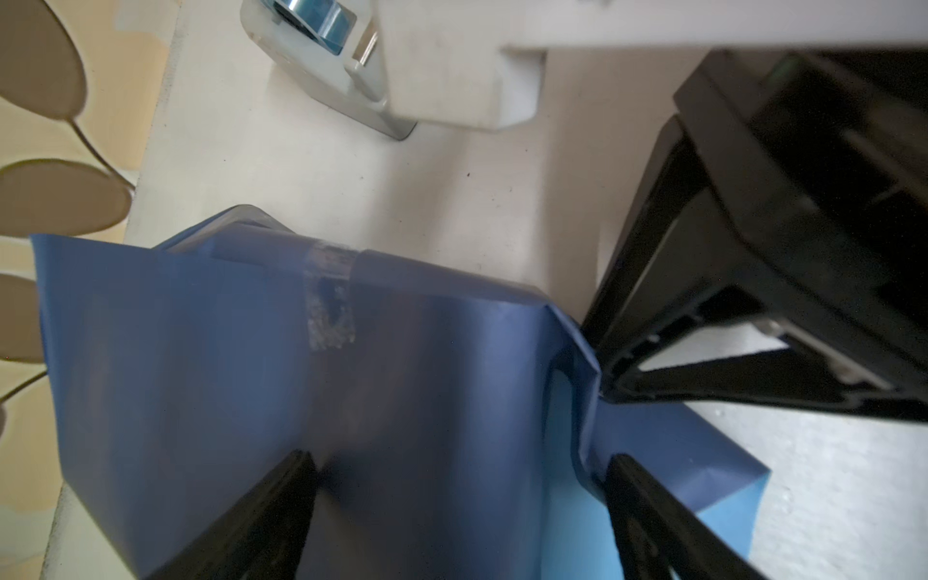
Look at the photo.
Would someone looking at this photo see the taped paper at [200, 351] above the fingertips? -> Yes
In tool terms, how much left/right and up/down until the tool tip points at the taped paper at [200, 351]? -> Left: 9.4 cm / up: 1.7 cm
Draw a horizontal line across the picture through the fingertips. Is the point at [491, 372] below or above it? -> Above
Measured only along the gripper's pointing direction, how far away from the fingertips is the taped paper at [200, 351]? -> 3.2 cm
